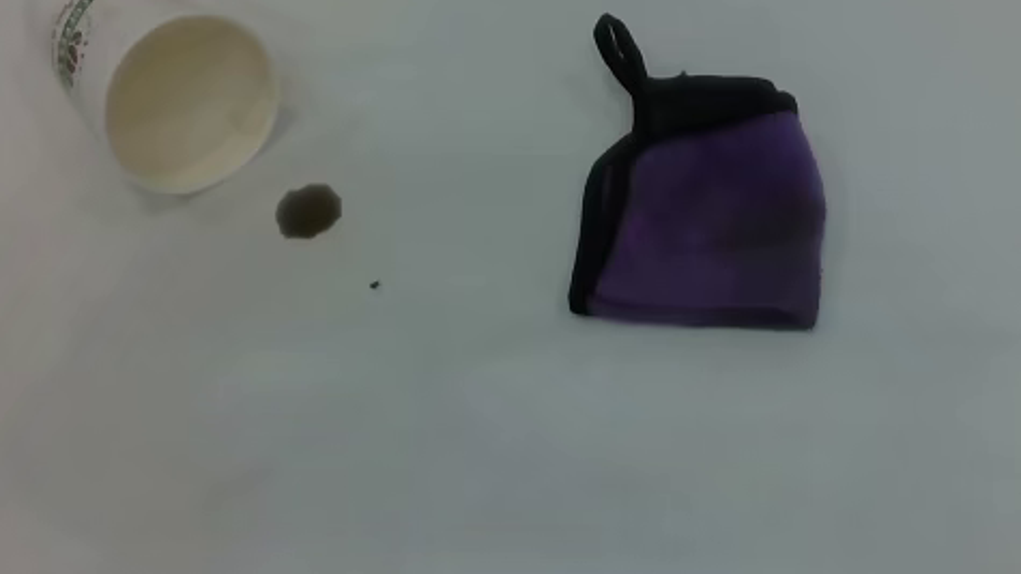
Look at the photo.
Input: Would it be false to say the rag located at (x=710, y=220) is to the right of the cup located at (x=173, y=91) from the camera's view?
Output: no
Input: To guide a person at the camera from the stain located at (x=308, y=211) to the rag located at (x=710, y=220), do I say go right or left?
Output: right
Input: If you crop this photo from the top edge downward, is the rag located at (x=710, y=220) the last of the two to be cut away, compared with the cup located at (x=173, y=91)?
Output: yes
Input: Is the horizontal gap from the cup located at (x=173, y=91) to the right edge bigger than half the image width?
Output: yes
